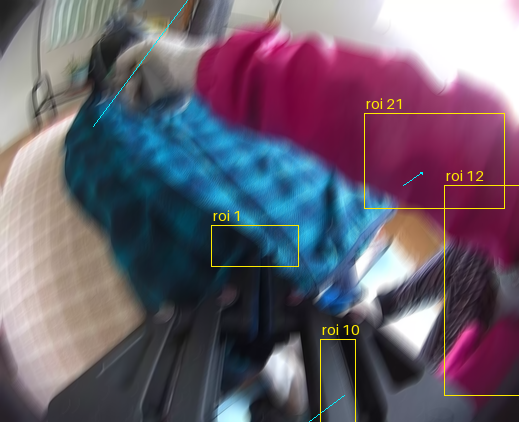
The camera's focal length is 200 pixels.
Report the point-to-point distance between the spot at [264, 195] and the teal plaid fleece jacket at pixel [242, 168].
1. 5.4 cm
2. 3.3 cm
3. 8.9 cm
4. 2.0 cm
1
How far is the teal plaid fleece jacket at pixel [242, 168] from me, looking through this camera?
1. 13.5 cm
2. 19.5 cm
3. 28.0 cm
3
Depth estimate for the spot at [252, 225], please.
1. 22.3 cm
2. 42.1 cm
1
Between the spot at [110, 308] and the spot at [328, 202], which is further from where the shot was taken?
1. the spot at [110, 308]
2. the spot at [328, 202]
2
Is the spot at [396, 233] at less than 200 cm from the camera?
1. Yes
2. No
1
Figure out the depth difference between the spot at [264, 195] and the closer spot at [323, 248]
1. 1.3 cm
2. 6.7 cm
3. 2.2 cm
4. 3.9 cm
4
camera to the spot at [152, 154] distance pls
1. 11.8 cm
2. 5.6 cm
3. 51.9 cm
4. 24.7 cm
4
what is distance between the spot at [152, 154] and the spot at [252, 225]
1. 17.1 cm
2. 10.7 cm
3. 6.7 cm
1
